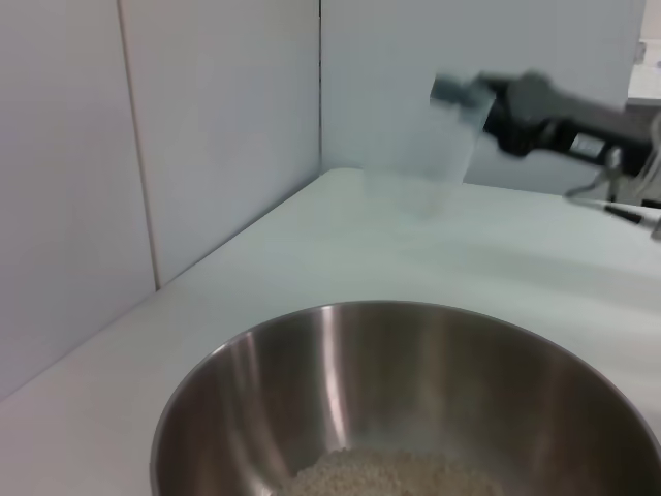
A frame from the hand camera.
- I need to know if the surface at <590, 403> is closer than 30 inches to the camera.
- Yep.
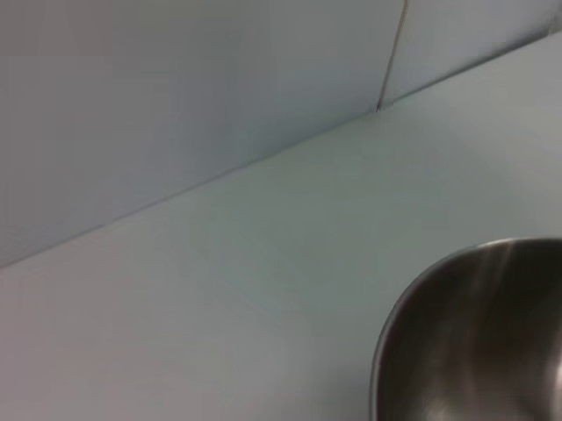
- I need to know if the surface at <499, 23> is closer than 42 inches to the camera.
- Yep.
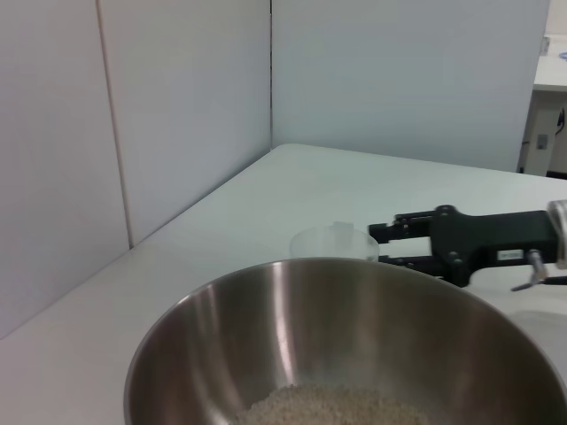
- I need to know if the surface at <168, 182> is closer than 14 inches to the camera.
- Nope.
